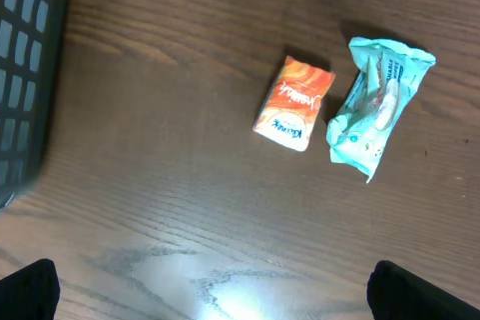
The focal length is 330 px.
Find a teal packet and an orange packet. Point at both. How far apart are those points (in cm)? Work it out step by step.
Teal packet: at (394, 64), depth ≈ 26.9 cm
Orange packet: at (287, 114), depth ≈ 28.7 cm
Difference across the image ≈ 9.4 cm
Depth difference = 28.7 − 26.9 = 1.8 cm
Total distance = √(difference across the image² + depth difference²) = √(9.4² + 1.8²) = 9.6 cm
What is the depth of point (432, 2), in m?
0.30
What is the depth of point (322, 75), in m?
0.28
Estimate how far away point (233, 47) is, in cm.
32.3
